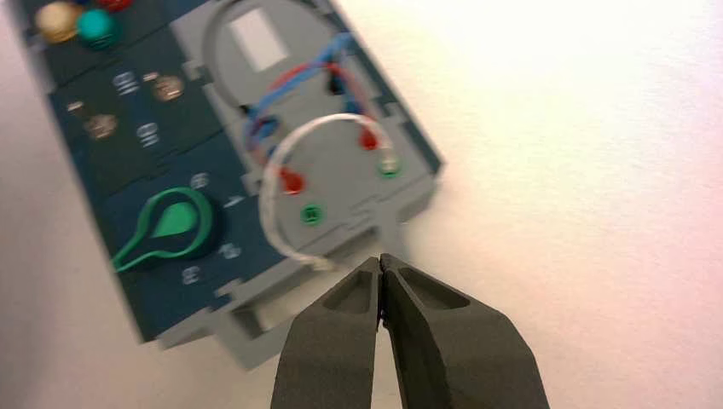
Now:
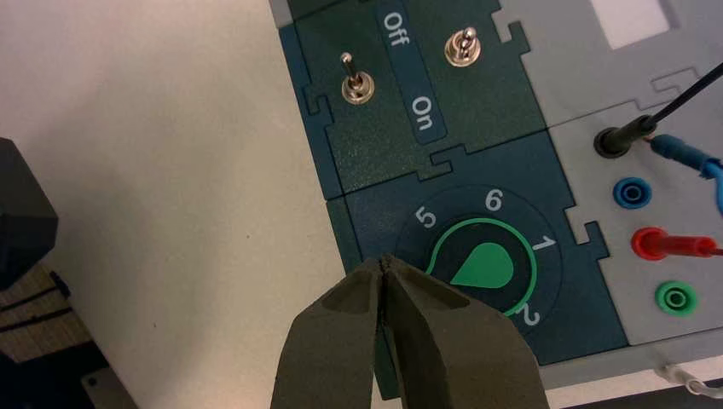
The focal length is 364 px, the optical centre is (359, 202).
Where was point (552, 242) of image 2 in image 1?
[241, 198]
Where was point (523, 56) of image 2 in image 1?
[204, 86]
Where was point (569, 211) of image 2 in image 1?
[242, 177]
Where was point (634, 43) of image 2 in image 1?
[268, 67]
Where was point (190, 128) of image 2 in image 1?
[16, 192]
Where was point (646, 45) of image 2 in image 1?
[275, 67]
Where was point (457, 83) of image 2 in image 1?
[167, 111]
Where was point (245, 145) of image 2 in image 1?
[67, 196]
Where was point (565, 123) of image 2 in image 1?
[235, 122]
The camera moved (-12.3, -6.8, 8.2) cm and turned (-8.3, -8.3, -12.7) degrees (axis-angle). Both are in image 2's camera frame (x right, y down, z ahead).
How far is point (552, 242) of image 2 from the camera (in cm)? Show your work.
Match in image 1: (241, 198)
Lens distortion: small
Without the rotation = (241, 198) rotated by (8.3, 8.3, 12.7) degrees = (305, 126)
Shift in x = 305 − 552 = -247 px
Pixels from centre = 305 − 359 = -54 px
Depth = (focal length × move right − pixels from centre × move ahead) ÷ shift = (364 × (-12.3) − (-54) × 8.2) ÷ (-247) = (-4477.2 − (-442.8)) ÷ (-247) = -4034.4 ÷ (-247) = 16.3 cm
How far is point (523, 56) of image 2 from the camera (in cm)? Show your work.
Match in image 1: (204, 86)
Lens distortion: small
Without the rotation = (204, 86) rotated by (8.3, 8.3, 12.7) degrees = (290, 5)
Shift in x = 290 − 523 = -233 px
Pixels from centre = 290 − 359 = -69 px
Depth = (focal length × move right − pixels from centre × move ahead) ÷ shift = (364 × (-12.3) − (-69) × 8.2) ÷ (-233) = (-4477.2 − (-565.8)) ÷ (-233) = -3911.4 ÷ (-233) = 16.8 cm
